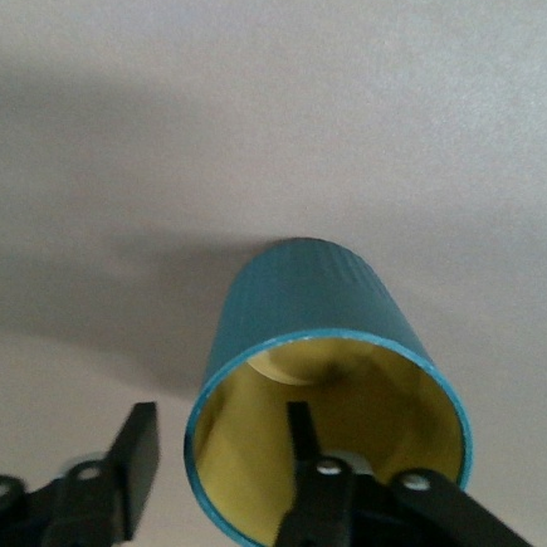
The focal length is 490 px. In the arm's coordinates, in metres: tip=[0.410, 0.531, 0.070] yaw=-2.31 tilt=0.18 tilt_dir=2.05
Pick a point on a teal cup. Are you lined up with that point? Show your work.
Teal cup: pixel (318, 302)
Going straight down, the gripper lands at: (222, 424)
Error right in the picture ≈ 0.031 m
Error up in the picture ≈ 0.048 m
Picture right, in the arm's axes = (cos(yaw), sin(yaw)) = (cos(-2.31), sin(-2.31)) = (-0.674, -0.739)
Picture up, in the arm's axes = (-sin(yaw), cos(yaw)) = (0.739, -0.674)
Move = error right · picture right + error up · picture up = 0.031 · (-0.674, -0.739) + 0.048 · (0.739, -0.674) = (0.015, -0.055) m
Target = tip + move = (0.410, 0.531) + (0.015, -0.055) = (0.425, 0.476) m
Distance to move = √(0.015² + (-0.055)²) = 0.057 m
Lined up (within 0.02 m)? 0.057 ≥ 0.02, so no
